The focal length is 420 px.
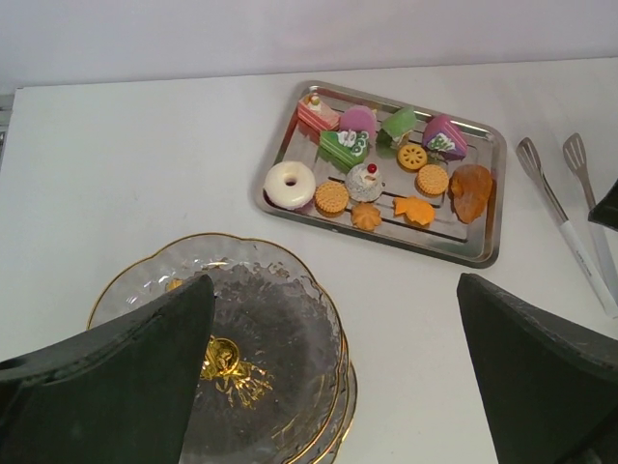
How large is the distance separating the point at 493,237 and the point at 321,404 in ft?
1.374

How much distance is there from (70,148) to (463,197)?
565mm

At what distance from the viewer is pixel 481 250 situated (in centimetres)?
56.4

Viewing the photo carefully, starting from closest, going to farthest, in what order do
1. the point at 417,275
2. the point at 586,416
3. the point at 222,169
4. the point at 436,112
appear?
1. the point at 586,416
2. the point at 417,275
3. the point at 222,169
4. the point at 436,112

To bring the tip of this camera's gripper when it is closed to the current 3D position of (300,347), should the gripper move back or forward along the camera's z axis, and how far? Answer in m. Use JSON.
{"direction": "forward", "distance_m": 0.118}

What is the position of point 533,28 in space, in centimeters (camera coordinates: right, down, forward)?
(38.6, -35.0, 68.0)

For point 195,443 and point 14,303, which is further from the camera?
point 14,303

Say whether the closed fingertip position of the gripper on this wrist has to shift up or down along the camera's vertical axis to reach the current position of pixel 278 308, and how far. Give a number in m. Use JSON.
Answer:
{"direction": "down", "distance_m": 0.033}

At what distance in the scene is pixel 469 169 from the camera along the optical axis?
59.9cm

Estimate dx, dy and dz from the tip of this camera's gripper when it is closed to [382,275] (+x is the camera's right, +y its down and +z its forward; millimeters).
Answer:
(89, 39, 396)

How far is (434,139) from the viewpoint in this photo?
2.022 ft

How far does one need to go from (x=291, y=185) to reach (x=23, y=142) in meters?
0.385

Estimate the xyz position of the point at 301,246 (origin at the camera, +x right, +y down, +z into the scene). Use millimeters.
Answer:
(-8, 19, 559)

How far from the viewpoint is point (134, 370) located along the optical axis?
0.094 meters

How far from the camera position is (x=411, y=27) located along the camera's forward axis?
65.0 cm

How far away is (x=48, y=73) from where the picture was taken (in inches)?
25.26

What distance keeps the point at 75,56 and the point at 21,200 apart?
0.221m

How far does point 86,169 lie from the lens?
59.9cm

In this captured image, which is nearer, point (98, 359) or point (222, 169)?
point (98, 359)

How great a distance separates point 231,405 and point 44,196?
46.8 centimetres

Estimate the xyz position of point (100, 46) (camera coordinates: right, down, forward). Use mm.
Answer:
(-295, -264, 614)

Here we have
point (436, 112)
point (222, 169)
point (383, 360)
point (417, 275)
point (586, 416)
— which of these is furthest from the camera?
point (436, 112)

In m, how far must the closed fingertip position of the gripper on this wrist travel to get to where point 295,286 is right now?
0.132

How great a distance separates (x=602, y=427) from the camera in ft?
0.214

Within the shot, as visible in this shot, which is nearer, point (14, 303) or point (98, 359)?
point (98, 359)

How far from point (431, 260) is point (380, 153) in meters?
0.186

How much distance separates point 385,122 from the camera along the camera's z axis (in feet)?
2.055
